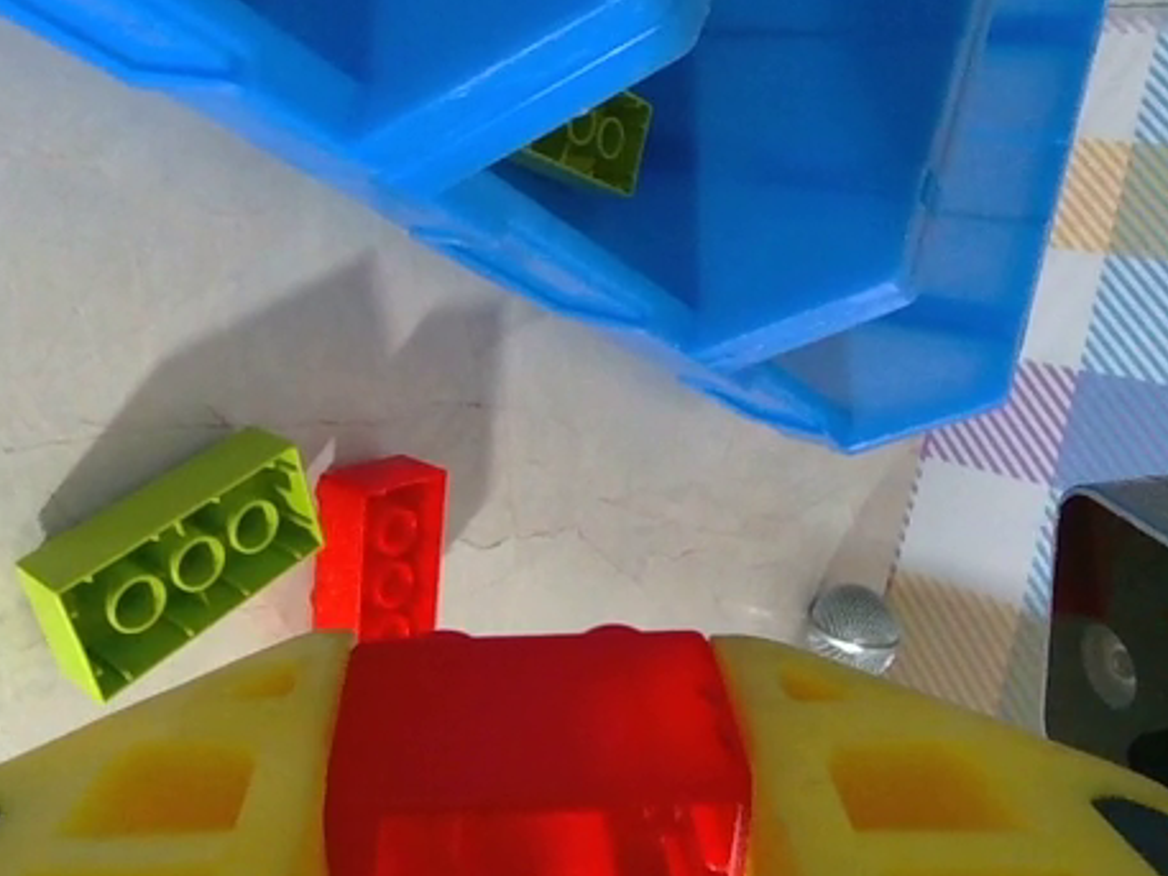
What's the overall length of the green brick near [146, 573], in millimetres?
67 mm
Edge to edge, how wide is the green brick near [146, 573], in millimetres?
35 mm
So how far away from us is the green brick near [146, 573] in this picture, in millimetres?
221 mm
